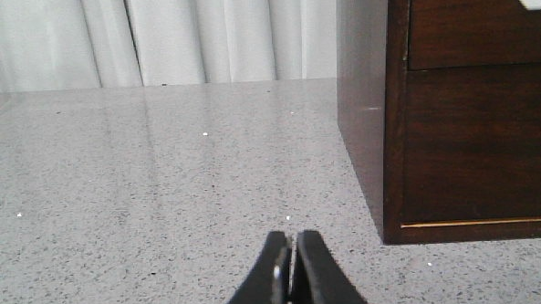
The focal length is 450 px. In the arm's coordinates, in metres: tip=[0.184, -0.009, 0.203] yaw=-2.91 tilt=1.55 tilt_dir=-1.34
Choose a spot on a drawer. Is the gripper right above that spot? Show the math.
Drawer: pixel (469, 20)
Going straight down, the gripper lands: below the picture
Offset right in the picture ≈ 0.104 m
Offset up in the picture ≈ 0.161 m
Picture right, in the arm's axes = (cos(yaw), sin(yaw)) = (cos(-2.91), sin(-2.91)) = (-0.973, -0.230)
Picture up, in the arm's axes = (-sin(yaw), cos(yaw)) = (0.230, -0.973)
Move = offset right · picture right + offset up · picture up = 0.104 · (-0.973, -0.230) + 0.161 · (0.230, -0.973) = (-0.064, -0.181) m
Goal = tip + move = (0.184, -0.009) + (-0.064, -0.181) = (0.120, -0.190) m
Length of the move = √((-0.064)² + (-0.181)²) = 0.192 m
Lined up (within 0.02 m)? 0.192 ≥ 0.02, so no
